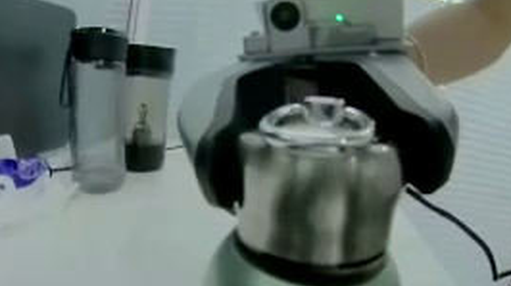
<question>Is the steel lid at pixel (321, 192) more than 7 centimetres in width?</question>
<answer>no</answer>
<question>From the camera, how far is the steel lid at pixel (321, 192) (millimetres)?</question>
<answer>Close to 74 millimetres.</answer>
